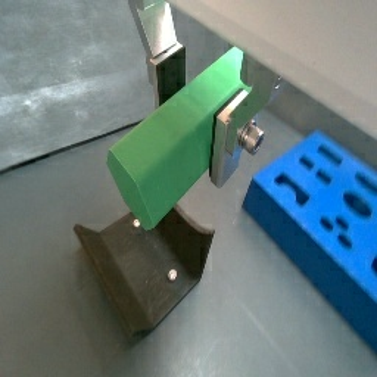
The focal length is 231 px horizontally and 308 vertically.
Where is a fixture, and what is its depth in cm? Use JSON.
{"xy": [140, 273], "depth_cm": 27.8}
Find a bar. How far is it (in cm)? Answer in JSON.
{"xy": [165, 147], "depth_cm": 12.1}
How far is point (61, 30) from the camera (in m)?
0.40
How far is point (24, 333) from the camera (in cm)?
22.9
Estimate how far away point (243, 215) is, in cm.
37.3
